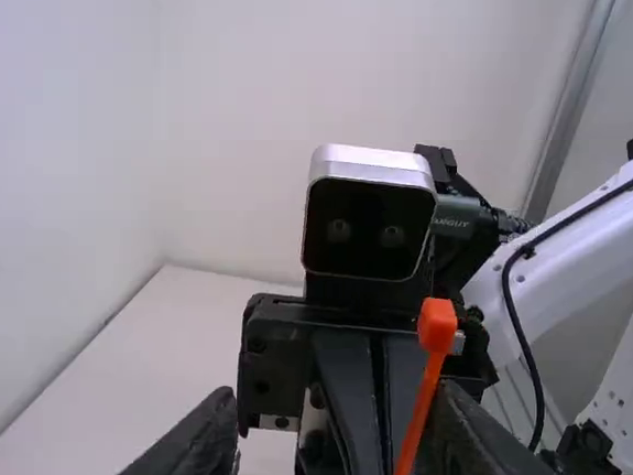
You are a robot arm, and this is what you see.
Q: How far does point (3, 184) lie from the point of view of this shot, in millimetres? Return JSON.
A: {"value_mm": 531}
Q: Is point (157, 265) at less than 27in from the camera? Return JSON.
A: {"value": false}
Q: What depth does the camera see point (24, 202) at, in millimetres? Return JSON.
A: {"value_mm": 569}
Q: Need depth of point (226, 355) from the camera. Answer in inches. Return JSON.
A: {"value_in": 30}
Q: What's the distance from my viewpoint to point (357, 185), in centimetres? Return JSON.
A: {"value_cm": 14}
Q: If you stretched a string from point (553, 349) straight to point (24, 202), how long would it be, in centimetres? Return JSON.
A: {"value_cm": 107}
